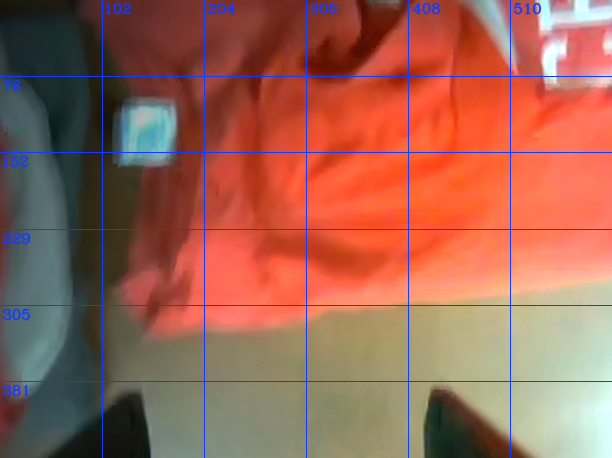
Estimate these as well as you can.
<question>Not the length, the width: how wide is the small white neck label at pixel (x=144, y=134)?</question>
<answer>4.5 cm</answer>
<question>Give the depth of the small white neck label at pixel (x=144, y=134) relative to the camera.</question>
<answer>35.4 cm</answer>
